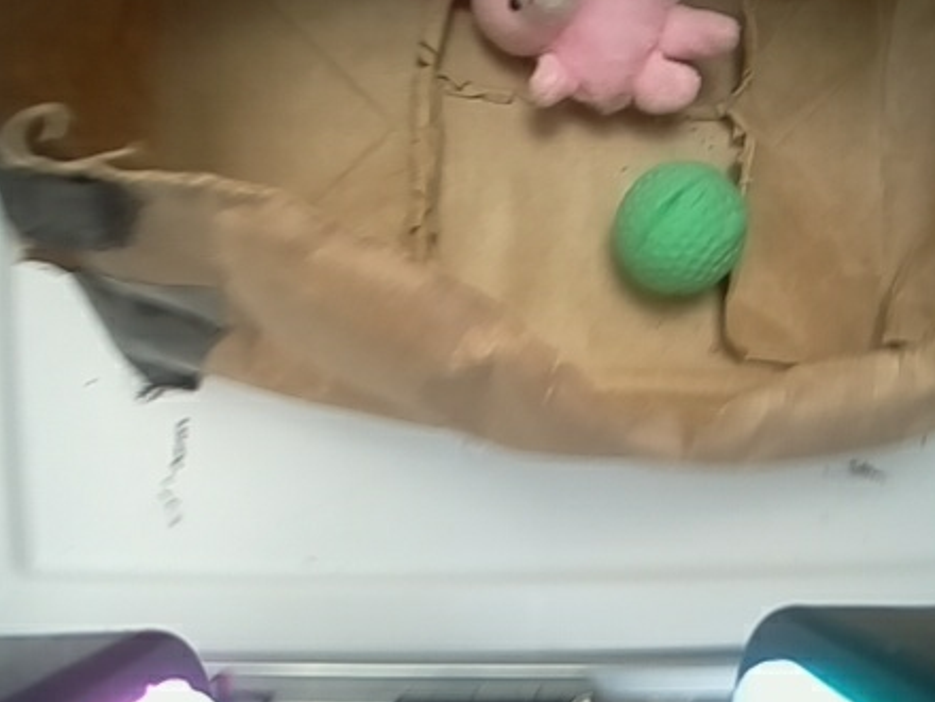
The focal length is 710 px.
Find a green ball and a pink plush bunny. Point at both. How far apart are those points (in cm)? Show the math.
Green ball: at (681, 226), depth ~ 20.6 cm
Pink plush bunny: at (566, 3), depth ~ 20.0 cm
Gap in the image plane ~ 7.3 cm
Depth gap = 20.6 - 20.0 = 0.6 cm
Distance = sqrt(gap in the image plane**2 + depth gap**2) = sqrt(7.3**2 + 0.6**2) = 7.3 cm
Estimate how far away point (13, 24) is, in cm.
16.5
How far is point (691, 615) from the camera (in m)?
0.24
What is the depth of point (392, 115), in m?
0.23
